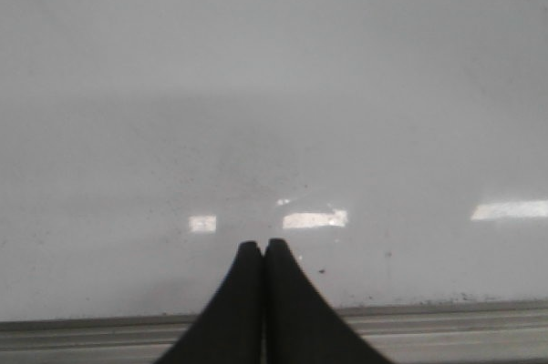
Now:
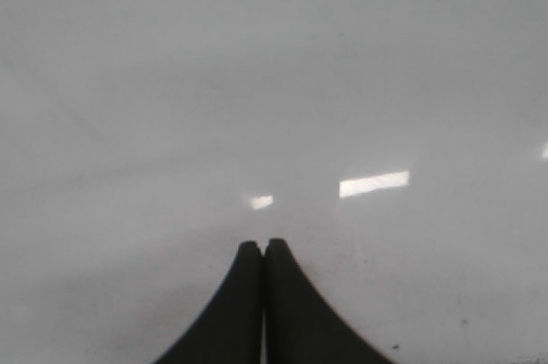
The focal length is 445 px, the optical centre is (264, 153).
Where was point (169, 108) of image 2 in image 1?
[138, 15]
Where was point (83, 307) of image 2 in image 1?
[10, 200]
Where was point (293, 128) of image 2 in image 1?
[257, 55]
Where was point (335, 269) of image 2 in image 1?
[275, 196]
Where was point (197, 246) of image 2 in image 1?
[143, 154]
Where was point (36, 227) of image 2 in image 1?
out of view
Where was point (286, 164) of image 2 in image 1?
[245, 88]
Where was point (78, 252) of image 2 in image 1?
[16, 143]
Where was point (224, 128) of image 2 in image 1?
[190, 44]
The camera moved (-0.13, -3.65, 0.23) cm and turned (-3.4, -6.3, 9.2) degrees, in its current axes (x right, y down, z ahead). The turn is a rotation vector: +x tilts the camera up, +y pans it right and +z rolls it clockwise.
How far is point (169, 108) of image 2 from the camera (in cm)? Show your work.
In image 1: (138, 15)
Lens distortion: small
Corrected for the turn = (138, 15) rotated by (3.4, 6.3, -9.2) degrees = (165, 8)
Parallax in y = 8 - 108 = -100 px
Pixels from centre = 8 - 153 = -145 px
Depth = (focal length * move down - pixels from centre * move ahead) / parallax = (445 * (-3.65) - (-145) * 0.23) / (-100) = (-1624.25 - (-33.35)) / (-100) = -1590.9 / (-100) = 15.9 cm
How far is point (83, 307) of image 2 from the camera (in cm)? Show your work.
In image 1: (10, 200)
Lens distortion: small
Corrected for the turn = (10, 200) rotated by (3.4, 6.3, -9.2) degrees = (80, 206)
Parallax in y = 206 - 307 = -101 px
Pixels from centre = 206 - 153 = 53 px
Depth = (focal length * move down - pixels from centre * move ahead) / parallax = (445 * (-3.65) - 53 * 0.23) / (-101) = (-1624.25 - 12.19) / (-101) = -1636.44 / (-101) = 16.2 cm
